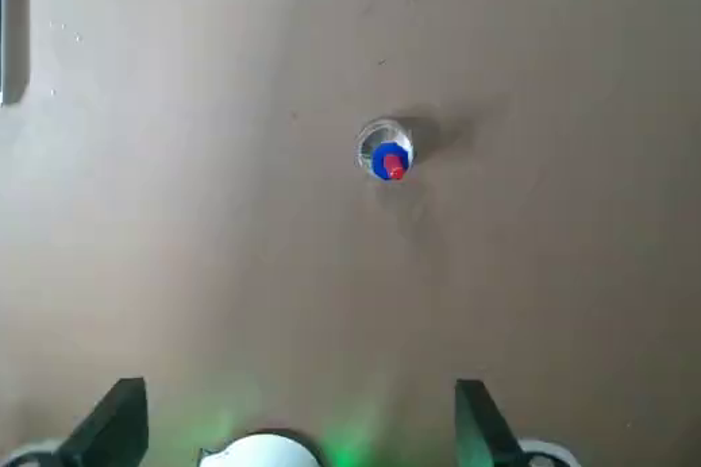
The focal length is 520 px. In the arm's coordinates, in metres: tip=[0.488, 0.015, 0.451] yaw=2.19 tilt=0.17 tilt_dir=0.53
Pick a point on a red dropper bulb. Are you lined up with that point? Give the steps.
Red dropper bulb: at (393, 165)
Spot straight below the gripper: (333, 137)
Offset right in the picture ~ 0.056 m
Offset up in the picture ~ -0.007 m
Picture right, in the arm's axes = (cos(yaw), sin(yaw)) = (cos(2.19), sin(2.19)) = (-0.580, 0.814)
Picture up, in the arm's axes = (-sin(yaw), cos(yaw)) = (-0.814, -0.580)
Move = offset right * picture right + offset up * picture up = 0.056 * (-0.580, 0.814) + (-0.007) * (-0.814, -0.580) = (-0.027, 0.050) m
Target = tip + move = (0.488, 0.015) + (-0.027, 0.050) = (0.461, 0.065) m
Distance to move = sqrt((-0.027)**2 + 0.050**2) = 0.057 m
Lined up (within 0.02 m)? 0.057 >= 0.02, so no
